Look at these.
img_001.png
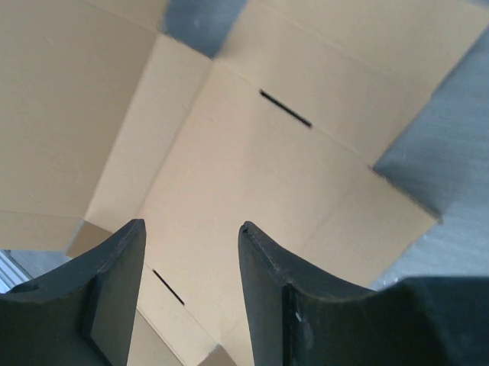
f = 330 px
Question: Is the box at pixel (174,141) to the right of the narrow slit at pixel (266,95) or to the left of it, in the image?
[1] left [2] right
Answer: 1

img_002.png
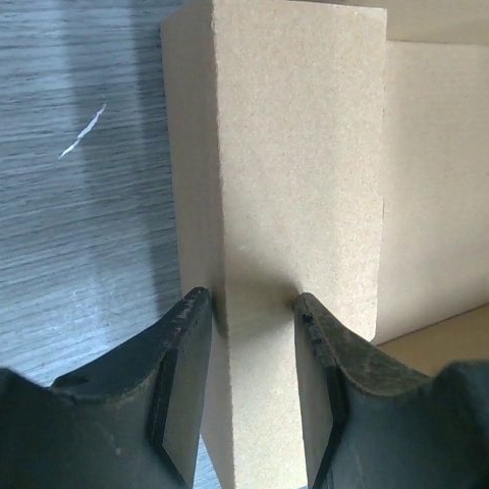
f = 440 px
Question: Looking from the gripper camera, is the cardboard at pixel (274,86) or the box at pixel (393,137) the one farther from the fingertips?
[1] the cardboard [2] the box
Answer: 2

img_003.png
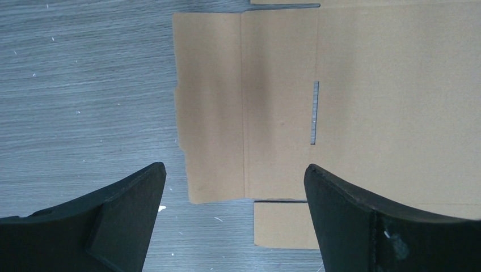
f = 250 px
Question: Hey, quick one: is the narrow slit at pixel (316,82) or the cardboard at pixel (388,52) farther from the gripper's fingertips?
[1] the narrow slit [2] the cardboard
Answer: 2

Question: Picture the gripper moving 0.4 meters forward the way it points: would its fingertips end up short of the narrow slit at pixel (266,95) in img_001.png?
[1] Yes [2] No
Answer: 2

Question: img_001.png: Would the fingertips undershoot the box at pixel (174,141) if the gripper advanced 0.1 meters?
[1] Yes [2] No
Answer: 1

